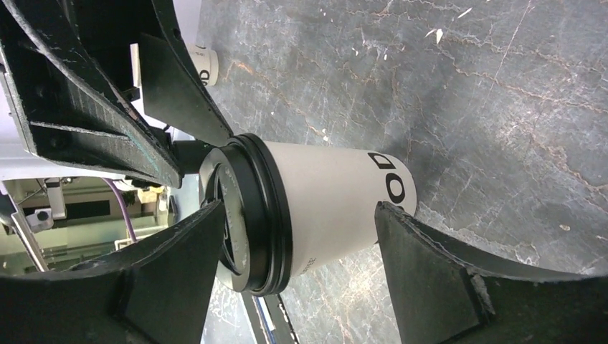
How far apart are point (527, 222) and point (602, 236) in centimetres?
2.7

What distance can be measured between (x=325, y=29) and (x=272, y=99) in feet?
0.382

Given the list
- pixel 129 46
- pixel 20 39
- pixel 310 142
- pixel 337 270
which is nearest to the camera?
pixel 20 39

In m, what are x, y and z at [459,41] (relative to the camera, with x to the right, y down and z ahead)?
(0.089, -0.075, 0.176)

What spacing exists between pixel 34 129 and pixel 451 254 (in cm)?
20.2

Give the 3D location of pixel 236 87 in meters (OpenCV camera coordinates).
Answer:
(-0.098, -0.128, 0.462)

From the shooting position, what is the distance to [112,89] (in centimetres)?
15.4

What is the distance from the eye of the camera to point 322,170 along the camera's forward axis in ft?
0.531

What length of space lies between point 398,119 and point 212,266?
15.6cm

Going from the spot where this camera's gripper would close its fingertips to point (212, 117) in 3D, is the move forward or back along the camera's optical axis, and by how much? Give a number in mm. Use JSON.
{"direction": "forward", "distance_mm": 58}

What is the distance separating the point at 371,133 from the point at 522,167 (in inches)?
4.18

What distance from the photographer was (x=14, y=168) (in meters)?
0.408

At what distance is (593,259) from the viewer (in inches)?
5.23

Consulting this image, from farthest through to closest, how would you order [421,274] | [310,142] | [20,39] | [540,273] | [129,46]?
[310,142] > [129,46] > [20,39] > [421,274] > [540,273]

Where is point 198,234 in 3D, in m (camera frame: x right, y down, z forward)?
(-0.037, 0.022, 0.111)

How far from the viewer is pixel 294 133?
0.334m

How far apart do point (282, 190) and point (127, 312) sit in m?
0.082

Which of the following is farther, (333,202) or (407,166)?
(407,166)

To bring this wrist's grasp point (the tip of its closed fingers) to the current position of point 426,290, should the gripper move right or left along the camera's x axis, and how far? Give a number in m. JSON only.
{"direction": "right", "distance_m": 0.037}

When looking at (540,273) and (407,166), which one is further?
(407,166)

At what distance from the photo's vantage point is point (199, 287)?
4.39 inches

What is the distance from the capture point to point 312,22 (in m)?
0.292

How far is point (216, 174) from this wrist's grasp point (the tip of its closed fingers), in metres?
0.051

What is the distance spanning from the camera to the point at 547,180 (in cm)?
14.4

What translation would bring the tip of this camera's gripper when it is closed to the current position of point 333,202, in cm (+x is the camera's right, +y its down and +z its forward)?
(1.7, -0.2, 0.8)

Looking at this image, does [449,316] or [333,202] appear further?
[333,202]

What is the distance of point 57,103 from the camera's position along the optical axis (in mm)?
166
